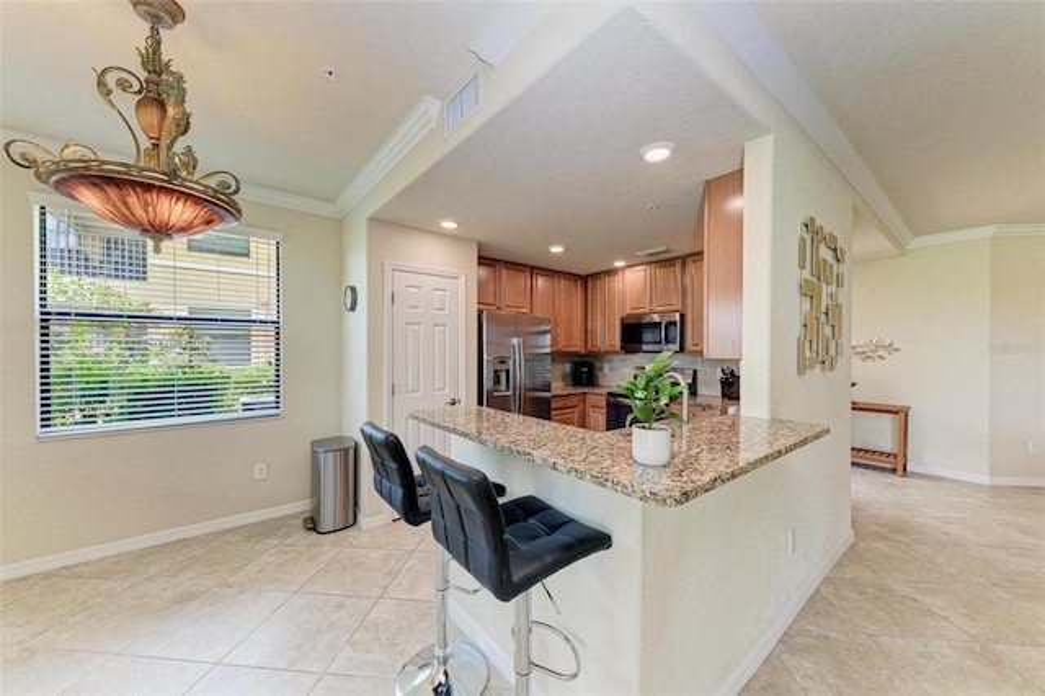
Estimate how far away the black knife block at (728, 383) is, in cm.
412.5
